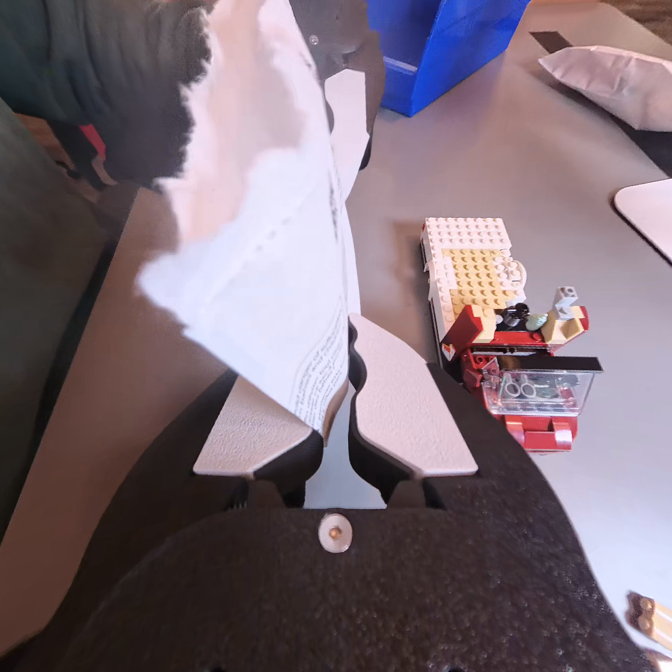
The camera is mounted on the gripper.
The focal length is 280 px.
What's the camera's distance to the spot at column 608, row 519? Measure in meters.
roughly 0.159 meters
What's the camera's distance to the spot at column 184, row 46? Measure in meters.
roughly 0.254 meters
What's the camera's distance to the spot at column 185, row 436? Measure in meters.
roughly 0.071 meters
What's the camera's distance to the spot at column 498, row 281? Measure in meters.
roughly 0.213 meters
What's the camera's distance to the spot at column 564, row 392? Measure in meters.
roughly 0.144 meters
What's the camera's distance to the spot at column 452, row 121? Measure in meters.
roughly 0.350 meters
